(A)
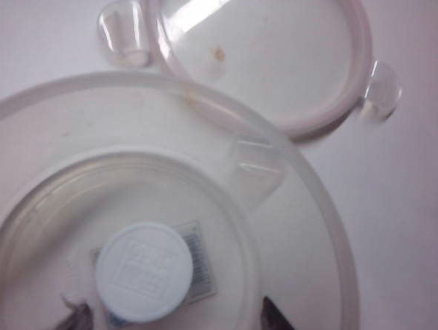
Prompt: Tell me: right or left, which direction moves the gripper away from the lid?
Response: left

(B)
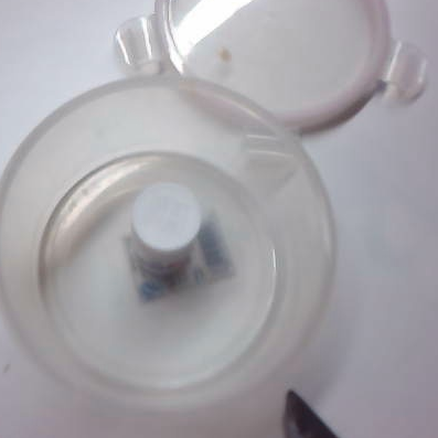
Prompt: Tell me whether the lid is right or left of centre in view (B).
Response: right

